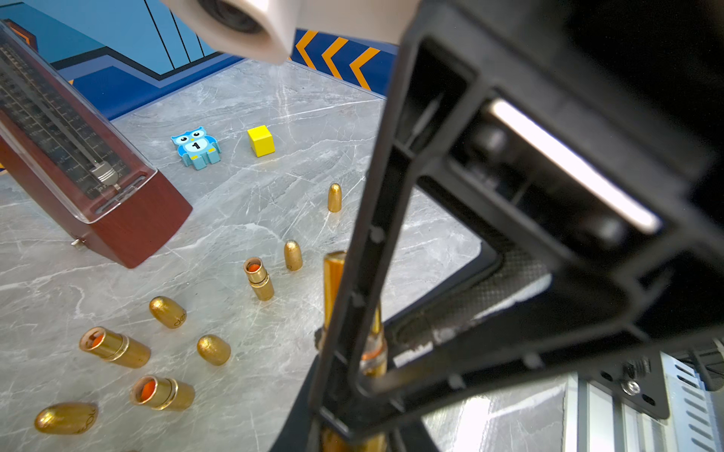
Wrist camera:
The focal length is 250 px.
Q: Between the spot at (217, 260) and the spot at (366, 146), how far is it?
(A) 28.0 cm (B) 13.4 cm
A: (A) 28.0 cm
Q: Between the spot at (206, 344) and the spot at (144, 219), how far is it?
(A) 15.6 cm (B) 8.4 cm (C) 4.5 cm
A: (A) 15.6 cm
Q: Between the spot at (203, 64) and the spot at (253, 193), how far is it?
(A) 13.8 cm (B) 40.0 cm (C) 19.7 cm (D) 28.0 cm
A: (B) 40.0 cm
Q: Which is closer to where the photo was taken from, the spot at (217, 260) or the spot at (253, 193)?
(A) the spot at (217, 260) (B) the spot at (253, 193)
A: (A) the spot at (217, 260)
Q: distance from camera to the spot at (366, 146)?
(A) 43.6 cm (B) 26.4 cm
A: (A) 43.6 cm
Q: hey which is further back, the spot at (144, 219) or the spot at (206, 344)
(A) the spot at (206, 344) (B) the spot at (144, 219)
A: (B) the spot at (144, 219)
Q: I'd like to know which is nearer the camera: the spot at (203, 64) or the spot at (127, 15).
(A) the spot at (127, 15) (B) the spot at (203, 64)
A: (A) the spot at (127, 15)
